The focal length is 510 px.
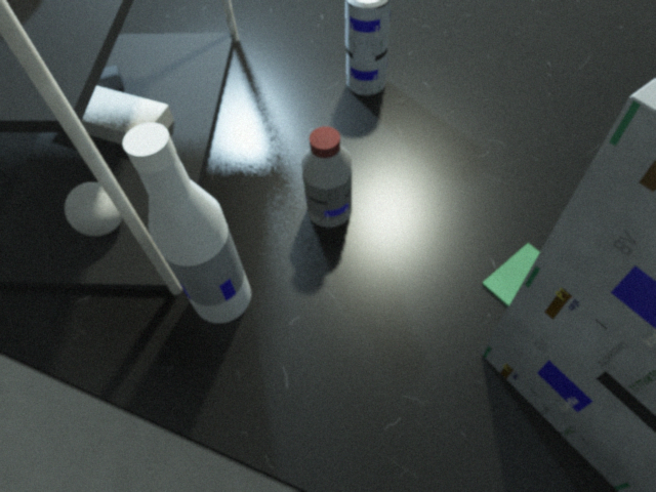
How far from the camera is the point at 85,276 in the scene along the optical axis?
540mm

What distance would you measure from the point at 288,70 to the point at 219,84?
0.329 ft

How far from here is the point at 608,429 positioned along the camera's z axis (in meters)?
0.380

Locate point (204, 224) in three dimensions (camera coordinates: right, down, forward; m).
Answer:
(-0.097, -0.016, 0.397)

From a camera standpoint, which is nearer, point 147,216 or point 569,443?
point 569,443

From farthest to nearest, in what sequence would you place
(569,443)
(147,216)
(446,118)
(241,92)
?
(241,92) > (446,118) > (147,216) > (569,443)

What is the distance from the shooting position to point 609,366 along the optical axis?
0.337m

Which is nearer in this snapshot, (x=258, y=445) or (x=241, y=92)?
(x=258, y=445)

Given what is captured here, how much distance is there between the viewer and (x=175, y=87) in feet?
2.287

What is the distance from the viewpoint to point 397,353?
0.491 metres

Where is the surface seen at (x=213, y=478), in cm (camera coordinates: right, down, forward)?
(-22.5, 45.6, 100.0)

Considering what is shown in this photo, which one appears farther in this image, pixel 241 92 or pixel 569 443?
pixel 241 92

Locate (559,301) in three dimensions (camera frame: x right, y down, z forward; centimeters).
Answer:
(15.6, 3.8, 34.3)

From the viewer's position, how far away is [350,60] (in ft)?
2.132

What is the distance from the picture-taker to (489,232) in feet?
1.839

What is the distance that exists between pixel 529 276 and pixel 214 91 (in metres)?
0.501

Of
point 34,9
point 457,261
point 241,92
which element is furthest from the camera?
point 241,92

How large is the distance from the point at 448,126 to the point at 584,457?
402 mm

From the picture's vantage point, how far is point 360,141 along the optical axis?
642 millimetres

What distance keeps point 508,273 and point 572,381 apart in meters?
0.161

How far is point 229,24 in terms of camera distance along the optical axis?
740 millimetres

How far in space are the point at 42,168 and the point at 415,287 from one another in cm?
47.5

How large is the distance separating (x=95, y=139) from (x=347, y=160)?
1.143 feet
